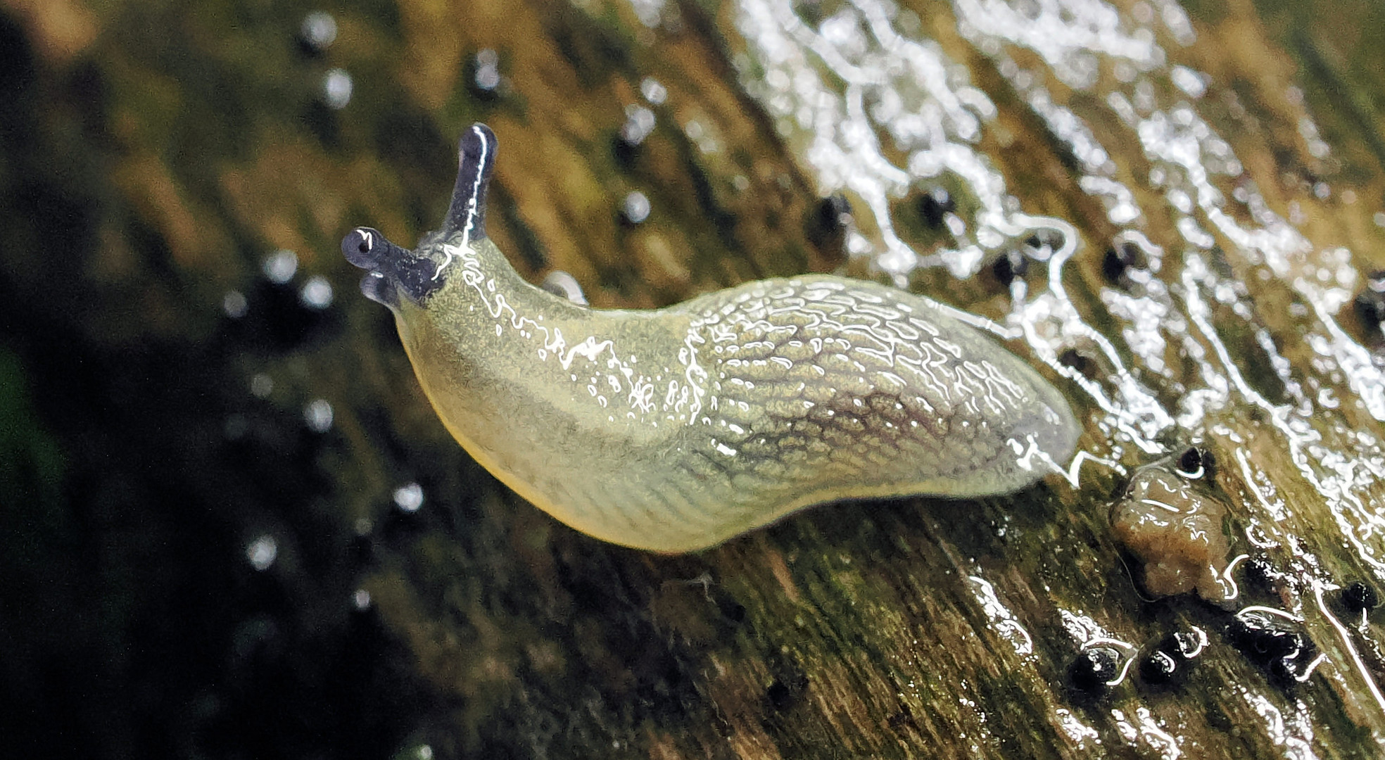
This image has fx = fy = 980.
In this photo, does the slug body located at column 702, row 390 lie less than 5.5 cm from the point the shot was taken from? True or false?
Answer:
True
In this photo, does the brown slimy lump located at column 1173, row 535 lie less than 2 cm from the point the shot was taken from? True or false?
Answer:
False
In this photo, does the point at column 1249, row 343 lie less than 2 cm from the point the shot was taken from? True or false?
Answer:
False
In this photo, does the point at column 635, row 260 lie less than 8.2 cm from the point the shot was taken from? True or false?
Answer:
True
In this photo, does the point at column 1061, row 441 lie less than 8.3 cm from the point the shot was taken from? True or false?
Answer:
True
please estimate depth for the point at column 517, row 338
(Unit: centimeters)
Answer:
2.9 cm
